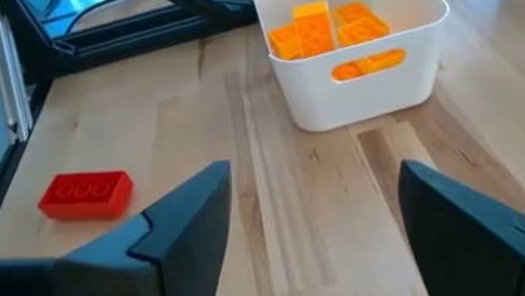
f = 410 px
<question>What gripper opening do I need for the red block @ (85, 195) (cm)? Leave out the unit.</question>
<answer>3.7</answer>
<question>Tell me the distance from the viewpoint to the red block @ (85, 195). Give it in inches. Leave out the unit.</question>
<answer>12.4</answer>
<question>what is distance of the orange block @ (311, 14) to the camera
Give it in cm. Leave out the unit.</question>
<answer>36.0</answer>
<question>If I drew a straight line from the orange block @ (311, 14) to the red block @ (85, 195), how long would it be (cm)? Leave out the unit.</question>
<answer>23.8</answer>
